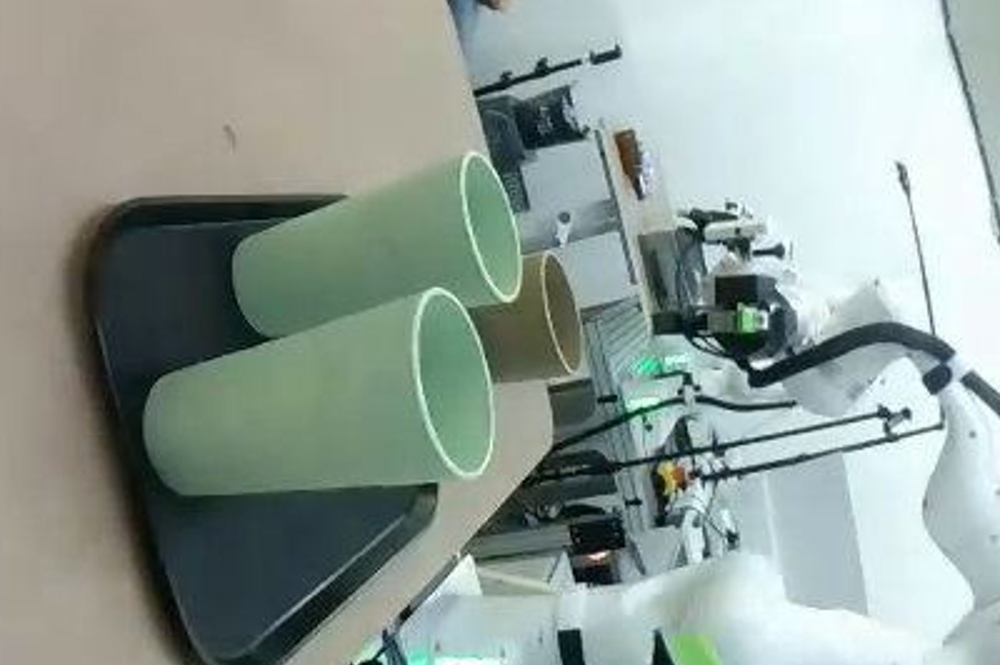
Prompt: If each half of the frame held a separate inventory, which half's inventory, left or right, would contain the black tray at (x=251, y=571)?
Response: left

Prompt: If this photo were mirrored left to right, would the part of the black tray at (x=251, y=571) end up on the left half?
Response: no

